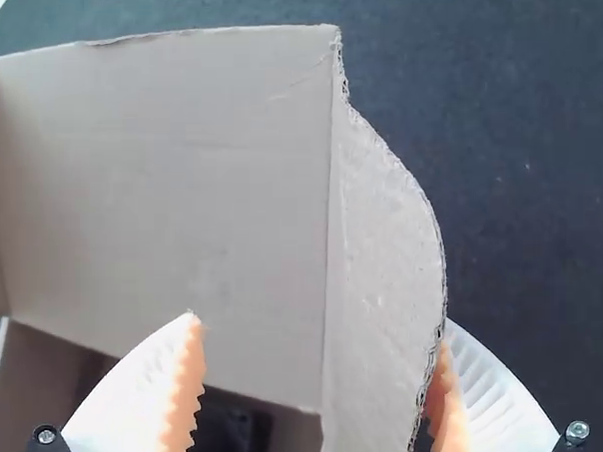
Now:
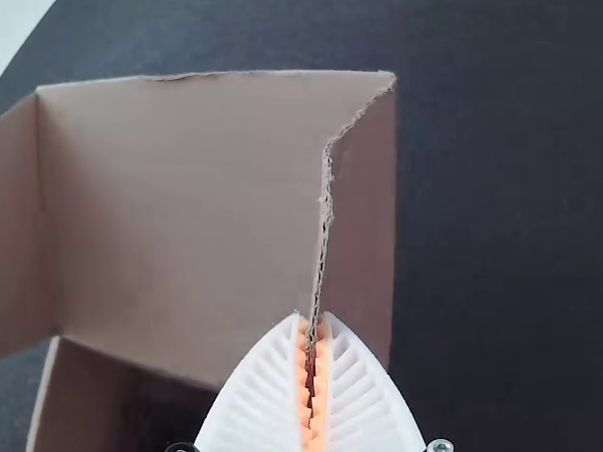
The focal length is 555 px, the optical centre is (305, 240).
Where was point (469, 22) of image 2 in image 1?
out of view
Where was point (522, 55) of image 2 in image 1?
[496, 16]
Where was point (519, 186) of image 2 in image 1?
[491, 151]
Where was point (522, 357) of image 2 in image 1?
[494, 334]
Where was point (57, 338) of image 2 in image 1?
[6, 319]
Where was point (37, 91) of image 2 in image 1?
out of view
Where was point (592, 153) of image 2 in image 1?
[570, 118]
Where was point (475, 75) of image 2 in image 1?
[446, 36]
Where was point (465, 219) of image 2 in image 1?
[433, 186]
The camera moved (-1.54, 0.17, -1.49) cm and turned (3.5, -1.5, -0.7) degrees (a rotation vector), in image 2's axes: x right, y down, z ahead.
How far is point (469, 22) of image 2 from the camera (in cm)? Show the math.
Same point in image 1: out of view, so can't triangulate
Depth by eye ≈ 38.5 cm
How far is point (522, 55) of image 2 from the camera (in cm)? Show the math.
Same point in image 1: (496, 16)
Lens distortion: too large to triangulate
Depth by eye ≈ 35.8 cm
